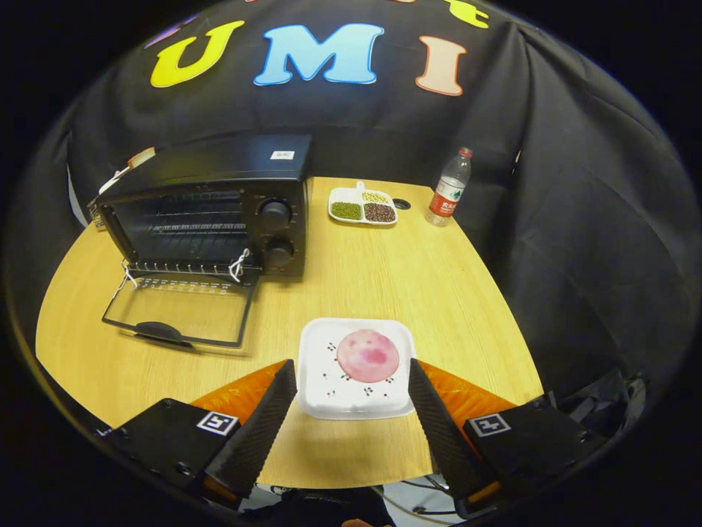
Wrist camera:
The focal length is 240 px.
How far off is the wooden tabletop at (x=397, y=285) from the toaster oven at (x=207, y=208)?
Answer: ~42.4 cm
Which of point (x=201, y=158) and the toaster oven at (x=207, y=208) is at the greater distance from the camera?
Answer: The more distant is the toaster oven at (x=207, y=208).
the white square plate at (x=333, y=388) vs the wooden tabletop at (x=397, y=285), which is further away
Answer: I'd go with the wooden tabletop.
Work out how far the food at (x=367, y=356) is from the camera's viewpoint.
Answer: The food at (x=367, y=356) sits about 27.6 cm away.
Which one is farther, camera-wise: point (x=201, y=304) or point (x=465, y=375)?
Answer: Looks like point (x=201, y=304).
What is the distance between the white square plate at (x=333, y=388) and the food at (x=367, y=356), measured point to point?
Answer: Around 6.5 cm, point to point.
Between point (x=271, y=342) and point (x=521, y=356), what's the distance?
Answer: That's roughly 40.1 cm.
